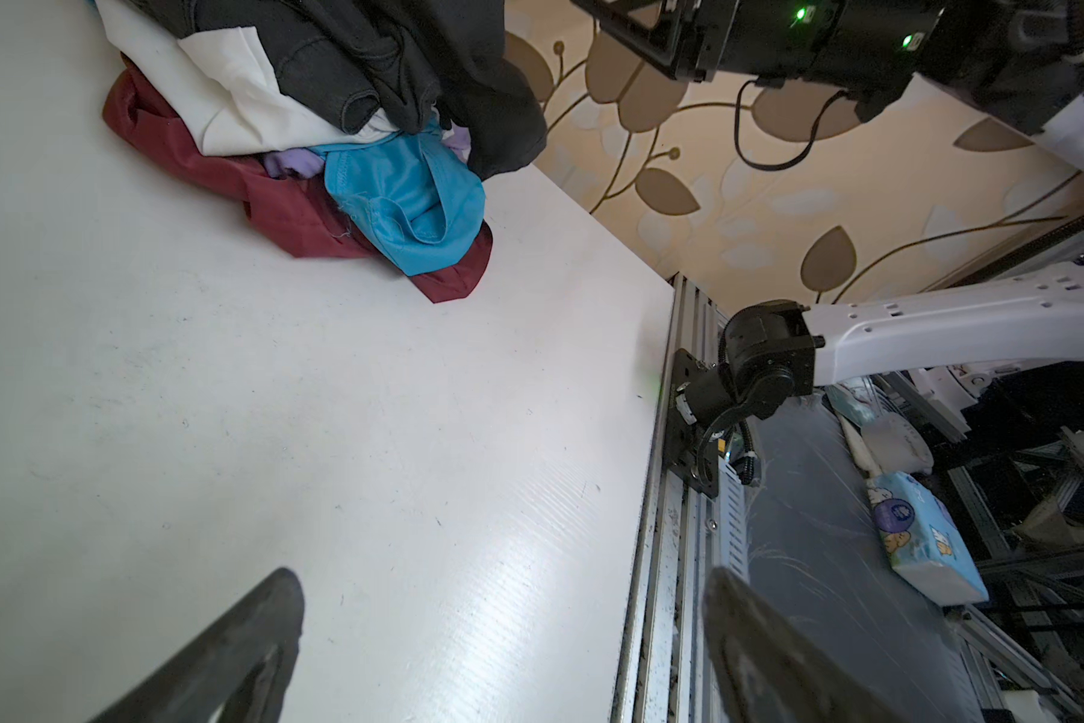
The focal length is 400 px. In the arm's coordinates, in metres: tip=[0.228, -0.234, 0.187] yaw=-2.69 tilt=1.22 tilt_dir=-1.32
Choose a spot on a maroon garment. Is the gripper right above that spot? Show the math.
Maroon garment: pixel (291, 209)
Where the gripper would land: (347, 670)
Error right in the picture ≈ -0.112 m
Error up in the picture ≈ 0.261 m
Picture right, in the arm's axes = (cos(yaw), sin(yaw)) = (cos(-2.69), sin(-2.69)) = (-0.900, -0.436)
Picture up, in the arm's axes = (-sin(yaw), cos(yaw)) = (0.436, -0.900)
Move = error right × picture right + error up × picture up = -0.112 × (-0.900, -0.436) + 0.261 × (0.436, -0.900) = (0.215, -0.186) m
Goal = tip + move = (0.228, -0.234) + (0.215, -0.186) = (0.443, -0.420) m
Length of the move = √(0.215² + (-0.186)²) = 0.284 m
Lined up (within 0.02 m)? 0.284 ≥ 0.02, so no
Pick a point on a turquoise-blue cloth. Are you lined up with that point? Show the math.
Turquoise-blue cloth: pixel (403, 187)
Where the gripper would land: (347, 670)
Error right in the picture ≈ -0.039 m (measured parallel to the ground, though from here the point appears right of the landing spot)
Error up in the picture ≈ 0.329 m
Picture right, in the arm's axes = (cos(yaw), sin(yaw)) = (cos(-2.69), sin(-2.69)) = (-0.900, -0.436)
Picture up, in the arm's axes = (-sin(yaw), cos(yaw)) = (0.436, -0.900)
Move = error right × picture right + error up × picture up = -0.039 × (-0.900, -0.436) + 0.329 × (0.436, -0.900) = (0.179, -0.279) m
Goal = tip + move = (0.228, -0.234) + (0.179, -0.279) = (0.407, -0.513) m
Length of the move = √(0.179² + (-0.279)²) = 0.331 m
Lined up (within 0.02 m)? 0.331 ≥ 0.02, so no
